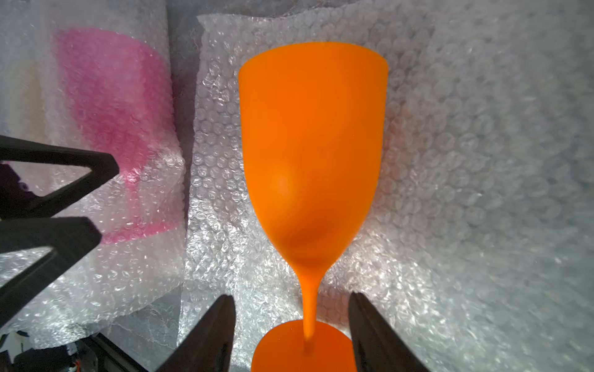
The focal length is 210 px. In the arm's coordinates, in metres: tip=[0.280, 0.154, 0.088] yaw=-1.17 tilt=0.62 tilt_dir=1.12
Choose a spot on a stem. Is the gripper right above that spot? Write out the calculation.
Stem: pixel (309, 306)
Going straight down, the gripper lands at: (305, 289)
Offset right in the picture ≈ 0.001 m
Offset up in the picture ≈ -0.009 m
Picture right, in the arm's axes = (cos(yaw), sin(yaw)) = (cos(-1.17), sin(-1.17)) = (0.390, -0.921)
Picture up, in the arm's axes = (-sin(yaw), cos(yaw)) = (0.921, 0.390)
Move = offset right * picture right + offset up * picture up = 0.001 * (0.390, -0.921) + (-0.009) * (0.921, 0.390) = (-0.008, -0.004) m
Target = tip + move = (0.280, 0.154) + (-0.008, -0.004) = (0.272, 0.150) m
Distance to move = sqrt((-0.008)^2 + (-0.004)^2) = 0.009 m
Lined up (within 0.02 m)? 0.009 < 0.02, so yes
